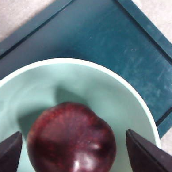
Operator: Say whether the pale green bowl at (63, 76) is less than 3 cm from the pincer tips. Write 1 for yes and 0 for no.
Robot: 0
